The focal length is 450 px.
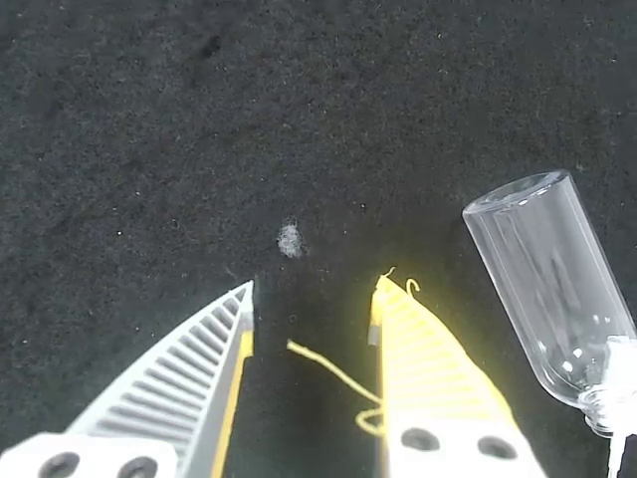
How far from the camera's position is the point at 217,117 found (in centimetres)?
16.9

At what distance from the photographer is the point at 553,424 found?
0.20 metres

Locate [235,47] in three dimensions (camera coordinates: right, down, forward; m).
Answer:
(-0.027, -0.070, 0.172)

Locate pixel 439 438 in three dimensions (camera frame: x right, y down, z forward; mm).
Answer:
(22, 34, 75)

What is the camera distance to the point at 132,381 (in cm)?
9.1

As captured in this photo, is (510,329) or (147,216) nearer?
(147,216)

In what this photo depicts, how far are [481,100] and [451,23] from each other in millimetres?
35

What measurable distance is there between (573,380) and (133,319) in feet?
0.57

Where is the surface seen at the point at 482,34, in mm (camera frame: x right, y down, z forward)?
(78, -88, 202)

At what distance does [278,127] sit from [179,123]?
0.120 feet

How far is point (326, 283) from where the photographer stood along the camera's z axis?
17.7cm

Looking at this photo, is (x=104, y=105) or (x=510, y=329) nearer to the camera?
(x=104, y=105)

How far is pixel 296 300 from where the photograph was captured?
173mm

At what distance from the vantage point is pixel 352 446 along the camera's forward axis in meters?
0.18

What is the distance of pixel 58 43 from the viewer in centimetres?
15.6

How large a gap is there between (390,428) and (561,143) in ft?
0.60

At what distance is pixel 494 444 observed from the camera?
0.253ft

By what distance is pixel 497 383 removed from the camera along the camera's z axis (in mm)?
196

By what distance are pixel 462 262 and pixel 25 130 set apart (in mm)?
173

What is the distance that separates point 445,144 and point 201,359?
0.14 m
